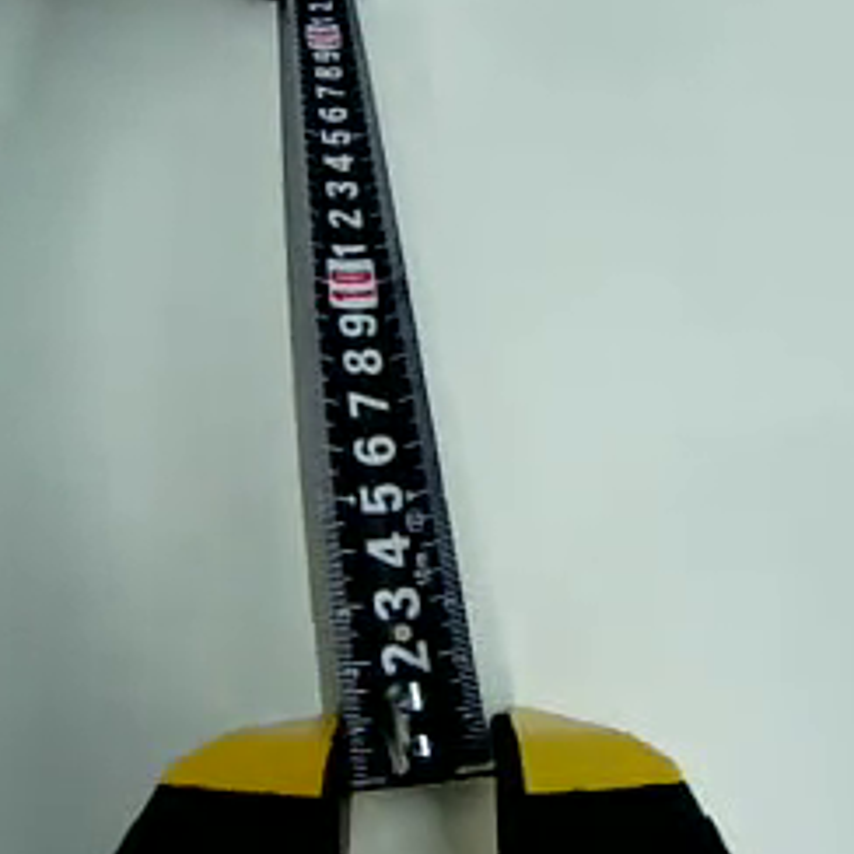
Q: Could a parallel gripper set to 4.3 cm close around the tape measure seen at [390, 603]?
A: yes
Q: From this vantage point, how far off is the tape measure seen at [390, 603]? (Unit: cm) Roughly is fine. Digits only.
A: 13
